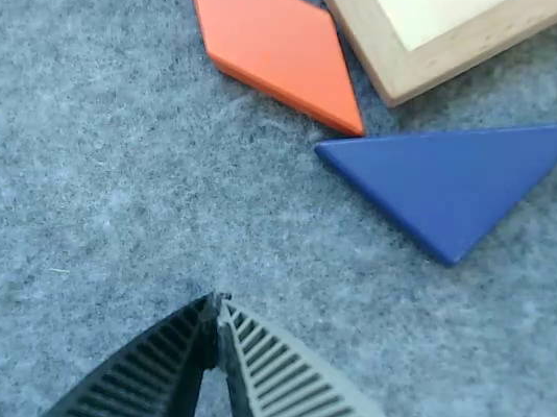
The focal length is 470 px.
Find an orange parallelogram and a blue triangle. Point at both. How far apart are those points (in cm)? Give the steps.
Orange parallelogram: pixel (273, 47), depth ≈ 13.0 cm
Blue triangle: pixel (456, 184), depth ≈ 12.0 cm
Offset across the image ≈ 6.0 cm
Depth offset = 13.0 - 12.0 = 1.0 cm
Distance = sqrt(offset across the image^2 + depth offset^2) = sqrt(6.0^2 + 1.0^2) = 6.1 cm
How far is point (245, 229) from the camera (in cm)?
13.7
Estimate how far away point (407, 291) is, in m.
0.128
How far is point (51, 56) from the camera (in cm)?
15.2
